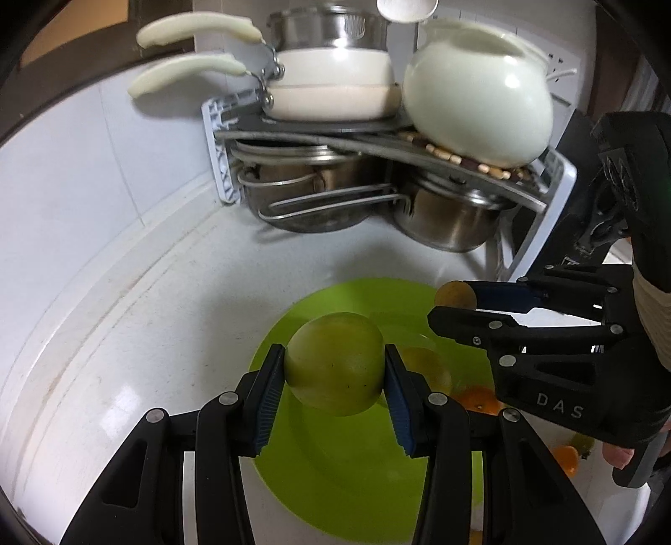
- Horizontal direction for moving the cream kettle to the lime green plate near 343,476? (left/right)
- Left
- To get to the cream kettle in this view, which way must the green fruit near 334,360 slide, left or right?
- Right
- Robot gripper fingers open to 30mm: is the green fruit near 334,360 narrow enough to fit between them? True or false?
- False
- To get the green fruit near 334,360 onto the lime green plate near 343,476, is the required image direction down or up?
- Down
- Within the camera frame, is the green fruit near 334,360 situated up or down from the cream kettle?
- Down
